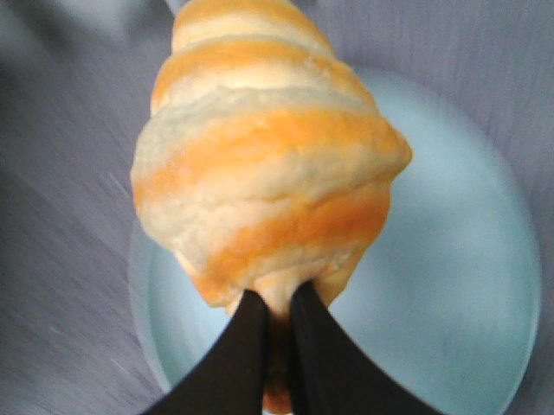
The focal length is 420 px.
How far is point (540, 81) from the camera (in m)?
0.281
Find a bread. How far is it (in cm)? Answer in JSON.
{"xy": [270, 157], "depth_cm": 10.1}
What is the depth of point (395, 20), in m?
0.320
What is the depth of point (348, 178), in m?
0.109
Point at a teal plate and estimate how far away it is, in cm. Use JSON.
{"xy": [439, 303], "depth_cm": 22.5}
